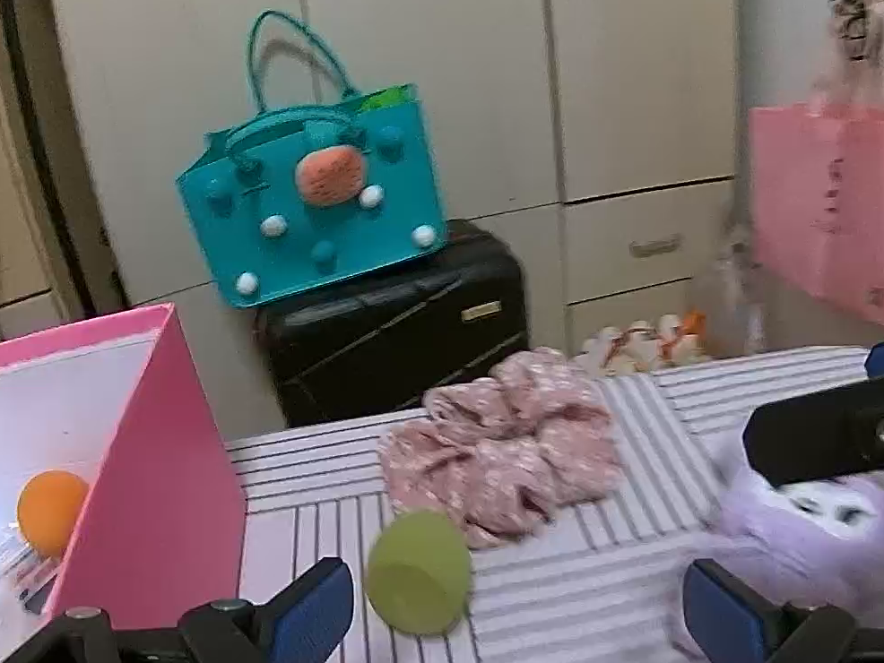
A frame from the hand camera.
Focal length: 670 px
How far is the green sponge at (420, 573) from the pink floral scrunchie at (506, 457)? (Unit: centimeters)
~6.0 centimeters
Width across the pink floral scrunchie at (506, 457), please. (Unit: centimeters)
~10.1 centimeters
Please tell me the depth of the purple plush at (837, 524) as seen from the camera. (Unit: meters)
~0.225 meters
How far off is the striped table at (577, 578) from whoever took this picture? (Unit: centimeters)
~26.1 centimeters
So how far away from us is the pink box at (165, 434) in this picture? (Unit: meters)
~0.214 meters
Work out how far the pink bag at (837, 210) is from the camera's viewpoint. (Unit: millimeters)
~783 millimeters
